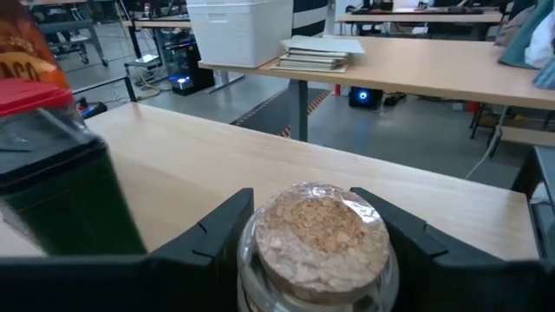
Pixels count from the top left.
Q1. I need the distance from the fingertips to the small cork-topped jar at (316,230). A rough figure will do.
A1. 4 cm

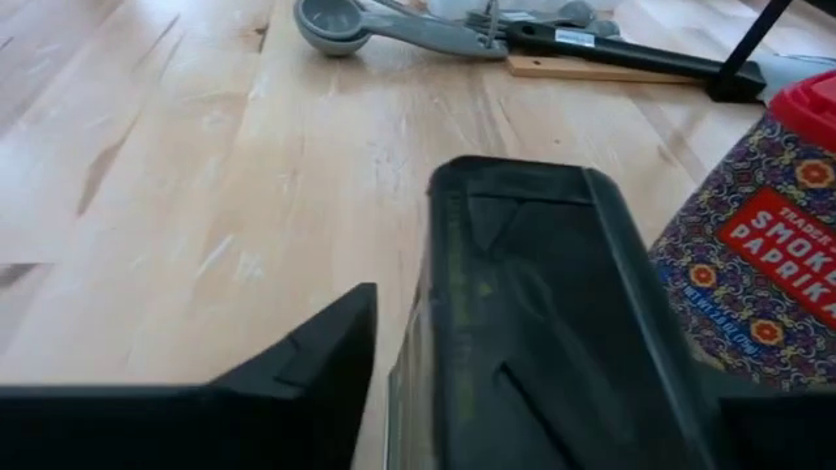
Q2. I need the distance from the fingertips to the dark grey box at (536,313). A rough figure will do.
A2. 6 cm

